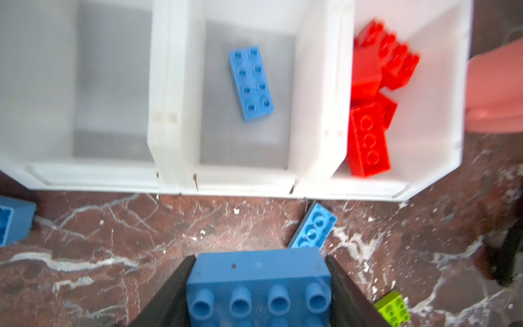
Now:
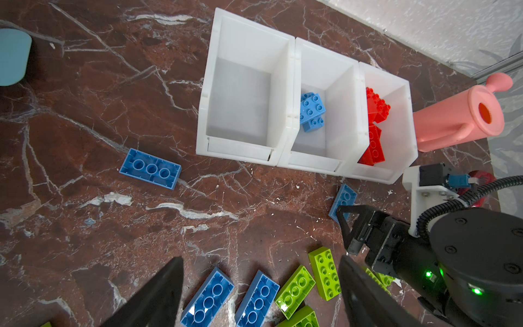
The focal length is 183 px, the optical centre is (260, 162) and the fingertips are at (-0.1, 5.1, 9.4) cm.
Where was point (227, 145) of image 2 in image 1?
[74, 174]
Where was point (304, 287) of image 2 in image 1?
out of view
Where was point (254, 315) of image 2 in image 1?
out of view
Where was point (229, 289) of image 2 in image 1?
out of view
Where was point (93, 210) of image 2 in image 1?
out of view
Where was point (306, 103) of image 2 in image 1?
[243, 72]
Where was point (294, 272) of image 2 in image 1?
out of view
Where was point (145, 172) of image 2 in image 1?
out of view
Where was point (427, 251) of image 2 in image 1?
out of view
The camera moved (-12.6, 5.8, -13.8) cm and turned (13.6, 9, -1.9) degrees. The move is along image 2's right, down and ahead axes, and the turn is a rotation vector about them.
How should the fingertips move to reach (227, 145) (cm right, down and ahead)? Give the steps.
Same point in image 1: (74, 174)
Lens distortion: small
Corrected for the turn = (74, 174) rotated by (-13.6, -9, 1.9) degrees = (-9, 218)
Disparity in x = -9 - 227 = -236 px
Pixels from centre = -9 - 260 = -269 px
Depth = (focal length * move right - pixels from centre * move ahead) / disparity = (183 * (-12.6) - (-269) * (-13.8)) / (-236) = (-2305.8 - 3712.2) / (-236) = -6018 / (-236) = 25.5 cm
Right of the camera ~ -4.6 cm
Down from the camera ~ -2.2 cm
From the fingertips = (right, down, depth) - fingertips = (-4.6, -2.2, 25.5) - (-0.1, 5.1, 9.4) = (-4.5, -7.3, 16.1) cm
Between the fingers? no
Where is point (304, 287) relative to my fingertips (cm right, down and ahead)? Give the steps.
Same point in image 1: out of view, so can't triangulate
Depth ~ 28.5 cm
Right of the camera ~ 6.8 cm
Down from the camera ~ 18.1 cm
From the fingertips = (right, down, depth) - fingertips = (6.8, 18.1, 28.5) - (-0.1, 5.1, 9.4) = (6.9, 13.0, 19.1) cm
Between the fingers? no
